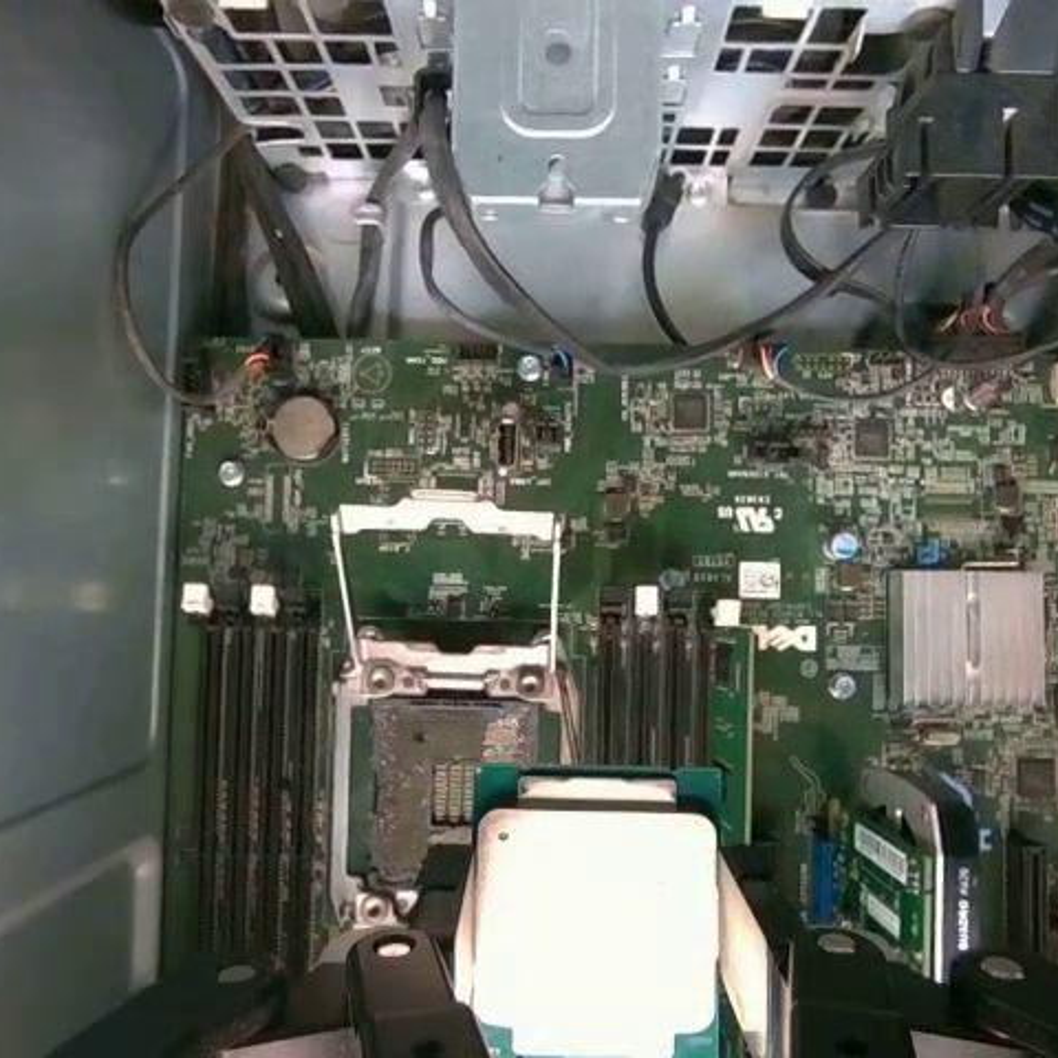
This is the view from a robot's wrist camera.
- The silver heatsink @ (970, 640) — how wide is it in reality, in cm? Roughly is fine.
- About 5 centimetres.
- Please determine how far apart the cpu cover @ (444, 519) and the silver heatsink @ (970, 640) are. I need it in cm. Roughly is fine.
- About 17 centimetres.
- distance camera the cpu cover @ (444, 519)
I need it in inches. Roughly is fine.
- About 11 inches.
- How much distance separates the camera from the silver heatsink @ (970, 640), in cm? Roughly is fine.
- About 27 centimetres.
